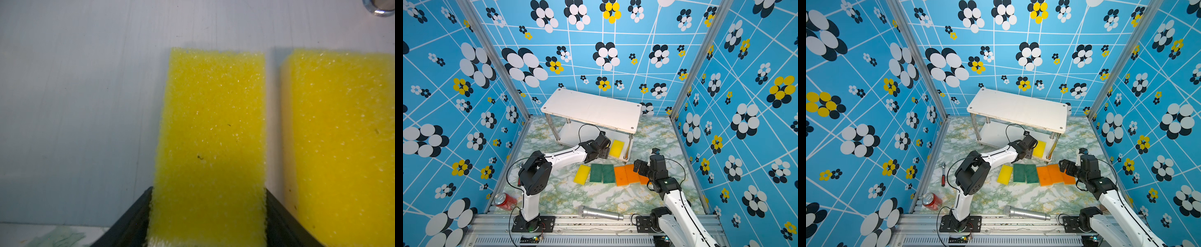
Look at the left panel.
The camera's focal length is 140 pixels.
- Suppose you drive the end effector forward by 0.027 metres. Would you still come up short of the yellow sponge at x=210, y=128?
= no
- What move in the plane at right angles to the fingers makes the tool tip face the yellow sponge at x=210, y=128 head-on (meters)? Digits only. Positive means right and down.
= +0.004, -0.041
